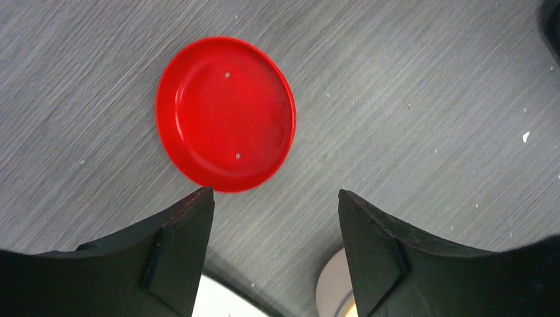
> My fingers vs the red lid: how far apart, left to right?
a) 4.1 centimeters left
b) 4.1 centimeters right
a
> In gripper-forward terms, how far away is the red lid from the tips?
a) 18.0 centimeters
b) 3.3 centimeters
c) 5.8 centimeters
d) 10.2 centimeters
d
